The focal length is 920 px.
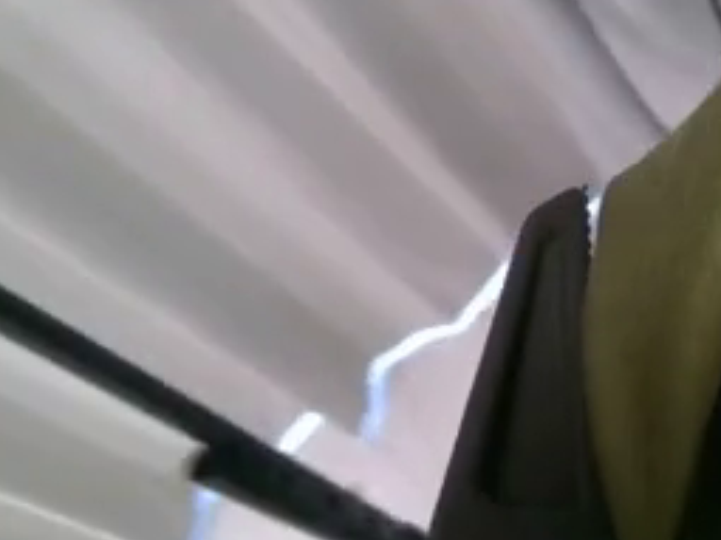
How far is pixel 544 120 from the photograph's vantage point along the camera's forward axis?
4.424ft

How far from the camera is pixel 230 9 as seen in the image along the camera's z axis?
1117 mm

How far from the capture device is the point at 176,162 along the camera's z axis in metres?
1.226

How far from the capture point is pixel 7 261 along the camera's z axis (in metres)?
1.217

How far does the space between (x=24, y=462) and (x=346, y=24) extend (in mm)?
812

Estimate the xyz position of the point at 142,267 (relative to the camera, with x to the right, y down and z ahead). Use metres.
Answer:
(-0.276, -0.004, 1.277)

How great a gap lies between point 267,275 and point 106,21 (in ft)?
1.479

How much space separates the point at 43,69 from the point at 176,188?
0.225 m

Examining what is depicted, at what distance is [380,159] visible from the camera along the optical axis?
4.316 feet

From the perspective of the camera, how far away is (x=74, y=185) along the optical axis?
1191mm

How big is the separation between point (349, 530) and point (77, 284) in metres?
0.685

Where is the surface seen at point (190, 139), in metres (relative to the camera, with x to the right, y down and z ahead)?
(-0.206, -0.165, 1.211)

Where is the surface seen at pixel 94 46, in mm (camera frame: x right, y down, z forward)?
(-293, -254, 1100)

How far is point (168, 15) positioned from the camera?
3.610 feet

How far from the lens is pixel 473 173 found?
1374mm

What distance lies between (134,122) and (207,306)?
29.5 cm

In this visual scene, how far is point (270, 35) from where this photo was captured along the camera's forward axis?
1.152m
